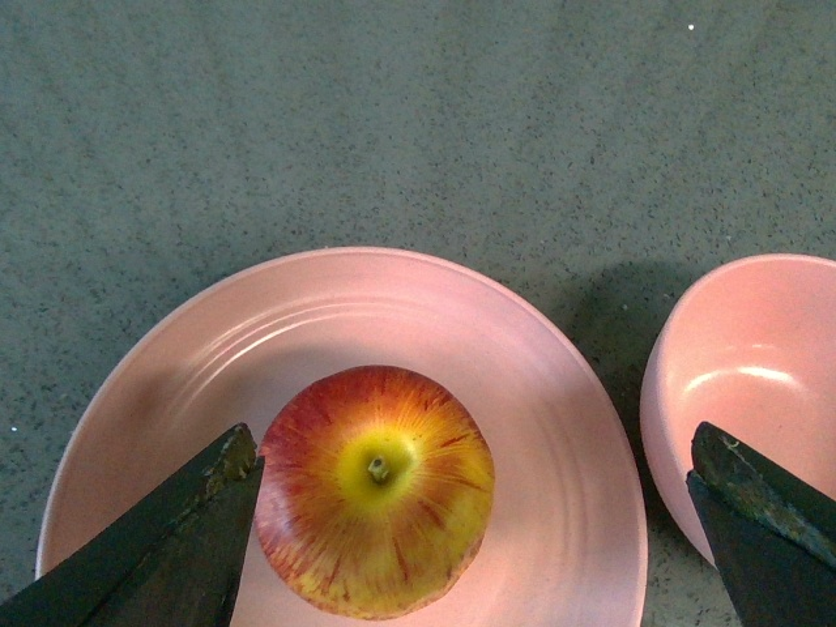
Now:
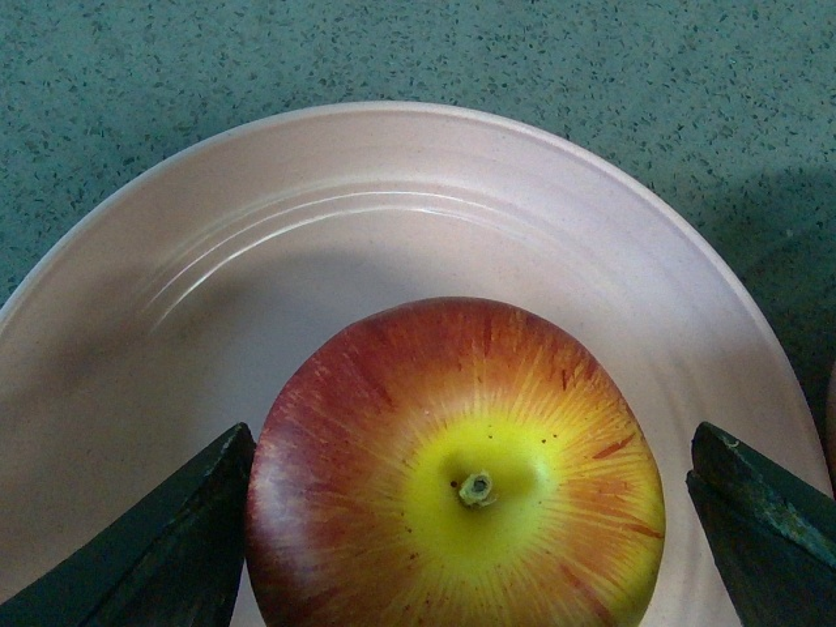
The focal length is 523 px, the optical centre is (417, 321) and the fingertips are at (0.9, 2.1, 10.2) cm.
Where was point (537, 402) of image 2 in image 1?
[410, 418]
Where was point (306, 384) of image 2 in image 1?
[285, 414]
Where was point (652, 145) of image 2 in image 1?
[525, 255]
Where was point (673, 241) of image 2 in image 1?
[530, 322]
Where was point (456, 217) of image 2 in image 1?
[387, 317]
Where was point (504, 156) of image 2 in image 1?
[416, 275]
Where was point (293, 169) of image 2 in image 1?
[275, 295]
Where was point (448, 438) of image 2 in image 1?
[362, 439]
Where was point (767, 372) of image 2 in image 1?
[595, 403]
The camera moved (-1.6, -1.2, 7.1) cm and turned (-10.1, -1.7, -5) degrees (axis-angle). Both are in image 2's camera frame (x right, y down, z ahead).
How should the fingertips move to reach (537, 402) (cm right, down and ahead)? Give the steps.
Match in image 1: (410, 418)
Lens distortion: small
Corrected for the turn = (410, 418) rotated by (10.1, 1.7, 5) degrees = (421, 325)
Disparity in x = 421 − 537 = -116 px
Pixels from centre = 421 − 417 = 4 px
Depth = (focal length × move right − pixels from centre × move ahead) / disparity = (523 × (-1.6) − 4 × 7.1) / (-116) = (-836.8 − 28.4) / (-116) = -865.2 / (-116) = 7.5 cm
Right of the camera = (x − centre x) × depth / focal length = (537 − 417) × 7.5 / 523 = 1.7 cm
Down from the camera = (y − centre y) × depth / focal length = (402 − 321) × 7.5 / 523 = 1.2 cm
From the fingertips = (right, down, depth) − fingertips = (1.7, 1.2, 7.5) − (0.9, 2.1, 10.2) = (0.8, -0.9, -2.7) cm
Between the fingers? no
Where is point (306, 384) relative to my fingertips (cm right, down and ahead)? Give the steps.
Match in image 1: (285, 414)
Lens distortion: small
Corrected for the turn = (285, 414) rotated by (10.1, 1.7, 5) degrees = (300, 310)
Disparity in y = 310 − 384 = -74 px
Pixels from centre = 310 − 321 = -11 px
Depth = (focal length × move down − pixels from centre × move ahead) / disparity = (523 × (-1.2) − (-11) × 7.1) / (-74) = (-627.6 − (-78.1)) / (-74) = -549.5 / (-74) = 7.4 cm
Right of the camera = (x − centre x) × depth / focal length = (306 − 417) × 7.4 / 523 = -1.6 cm
Down from the camera = (y − centre y) × depth / focal length = (384 − 321) × 7.4 / 523 = 0.9 cm
From the fingertips = (right, down, depth) − fingertips = (-1.6, 0.9, 7.4) − (0.9, 2.1, 10.2) = (-2.5, -1.2, -2.8) cm
Between the fingers? no
